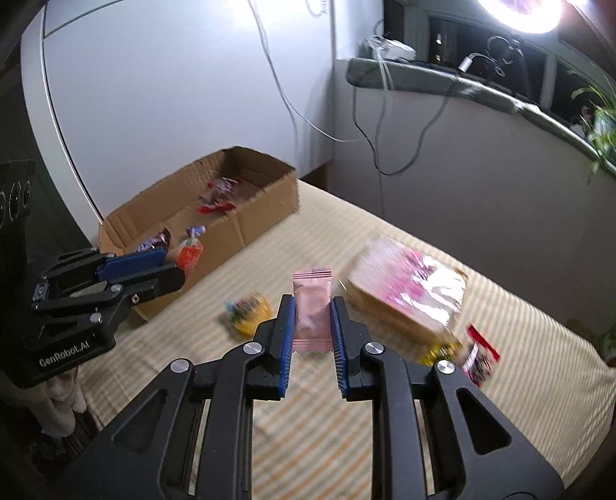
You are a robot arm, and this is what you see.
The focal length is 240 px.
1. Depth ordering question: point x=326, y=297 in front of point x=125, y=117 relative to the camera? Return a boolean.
True
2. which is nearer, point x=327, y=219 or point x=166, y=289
point x=166, y=289
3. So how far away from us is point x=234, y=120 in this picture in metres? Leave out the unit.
0.399
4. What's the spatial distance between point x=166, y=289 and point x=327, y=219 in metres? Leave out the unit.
0.222
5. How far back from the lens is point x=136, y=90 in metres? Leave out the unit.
0.226
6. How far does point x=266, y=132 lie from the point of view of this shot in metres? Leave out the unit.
0.474
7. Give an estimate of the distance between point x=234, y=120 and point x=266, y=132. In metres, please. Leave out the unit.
0.090
